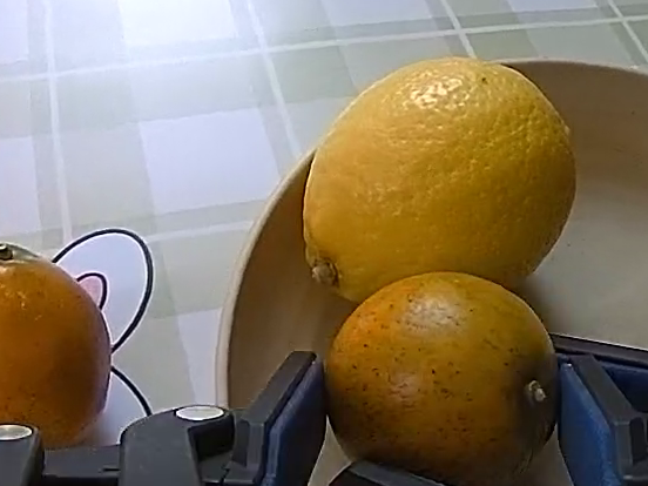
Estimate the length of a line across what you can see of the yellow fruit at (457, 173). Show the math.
True size ≈ 5.9 cm
Edge pixels: (305, 189), (575, 162)
Size in pixels = √((575 - 305)² + (189 - 162)²) = 271 px
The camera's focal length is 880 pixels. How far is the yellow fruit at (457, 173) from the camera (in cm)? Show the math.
Depth = focal length · true size / size in pixels = 880 · 5.9 / 271 = 19.2 cm
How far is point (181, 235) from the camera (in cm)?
21.5
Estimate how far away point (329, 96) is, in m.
0.256
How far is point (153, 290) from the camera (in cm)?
20.3
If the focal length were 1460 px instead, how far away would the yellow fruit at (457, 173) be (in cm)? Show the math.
Depth = focal length · true size / size in pixels = 1460 · 5.9 / 271 = 31.8 cm
